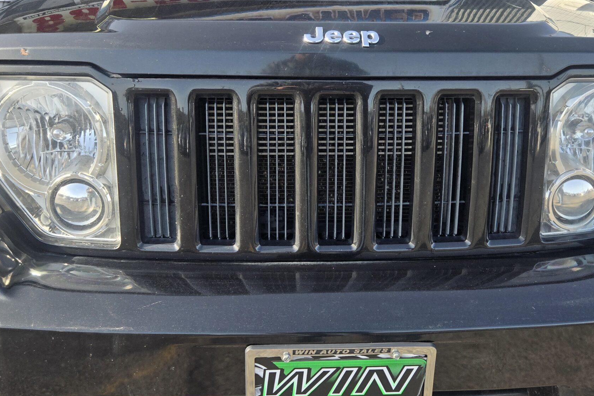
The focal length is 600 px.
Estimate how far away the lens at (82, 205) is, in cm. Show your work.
Edges: (47, 205), (110, 205)
Real size ≈ 11.9 cm
Apparent size = 110 - 47 = 63 px
Distance from the camera = focal length · real size / apparent size = 600 · 11.9 / 63 = 113.3 cm
